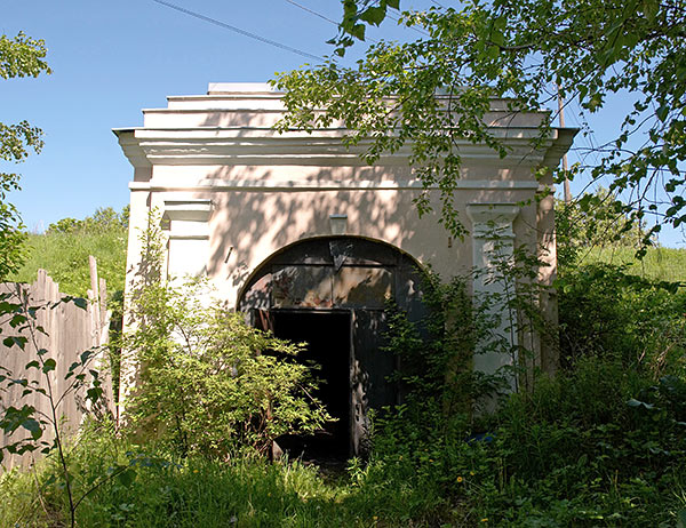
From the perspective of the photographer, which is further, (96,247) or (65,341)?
(96,247)

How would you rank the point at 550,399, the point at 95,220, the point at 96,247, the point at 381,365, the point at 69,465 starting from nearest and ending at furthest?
the point at 69,465
the point at 550,399
the point at 381,365
the point at 96,247
the point at 95,220

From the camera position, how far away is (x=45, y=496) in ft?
15.9

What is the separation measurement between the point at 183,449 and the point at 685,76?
5.58 meters

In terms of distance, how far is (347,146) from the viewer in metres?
6.92

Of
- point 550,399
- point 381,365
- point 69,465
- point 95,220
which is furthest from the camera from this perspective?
point 95,220

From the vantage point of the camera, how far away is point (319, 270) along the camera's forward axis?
763 cm

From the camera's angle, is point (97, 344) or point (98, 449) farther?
point (97, 344)

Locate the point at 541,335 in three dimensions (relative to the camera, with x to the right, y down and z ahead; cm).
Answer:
(242, 87, 741)

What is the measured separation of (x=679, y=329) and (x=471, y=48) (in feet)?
13.7

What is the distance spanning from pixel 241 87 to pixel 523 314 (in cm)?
510

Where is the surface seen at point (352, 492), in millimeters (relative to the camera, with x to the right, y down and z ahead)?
(94, 2196, 5844)

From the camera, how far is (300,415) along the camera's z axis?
255 inches

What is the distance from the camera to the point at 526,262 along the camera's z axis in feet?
23.5

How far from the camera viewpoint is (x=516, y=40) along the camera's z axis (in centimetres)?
643

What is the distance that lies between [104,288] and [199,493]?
4.22 meters

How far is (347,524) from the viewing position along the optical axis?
4891 millimetres

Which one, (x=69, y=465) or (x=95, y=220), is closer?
(x=69, y=465)

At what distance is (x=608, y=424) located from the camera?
5191mm

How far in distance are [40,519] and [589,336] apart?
259 inches

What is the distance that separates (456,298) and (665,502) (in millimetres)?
3308

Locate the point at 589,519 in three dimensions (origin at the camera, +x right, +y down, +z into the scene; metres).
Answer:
(1.77, 1.84, 4.37)

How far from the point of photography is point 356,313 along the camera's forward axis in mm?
7359
